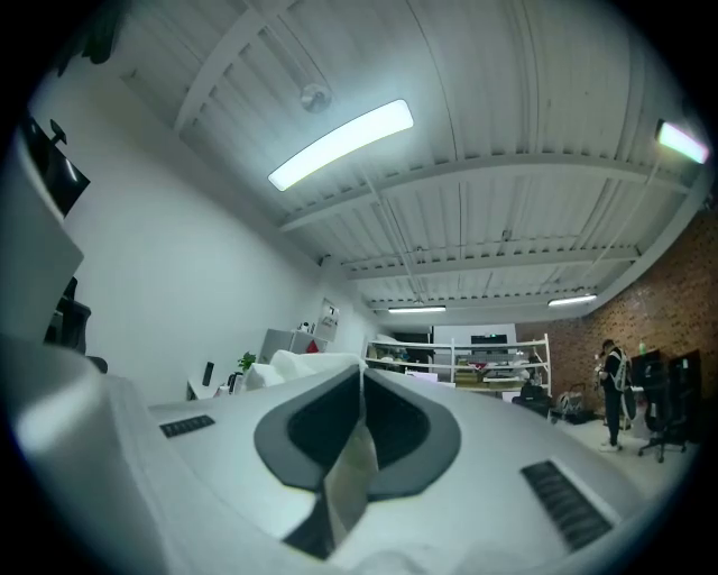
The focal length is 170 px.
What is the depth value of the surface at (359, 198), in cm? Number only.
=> 148.4
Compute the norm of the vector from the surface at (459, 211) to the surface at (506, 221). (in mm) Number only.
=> 609
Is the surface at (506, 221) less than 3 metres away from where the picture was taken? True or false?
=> true
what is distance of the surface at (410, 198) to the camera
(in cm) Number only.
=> 159.4
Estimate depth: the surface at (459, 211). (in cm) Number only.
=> 158.5
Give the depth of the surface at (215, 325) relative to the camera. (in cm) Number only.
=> 133.6
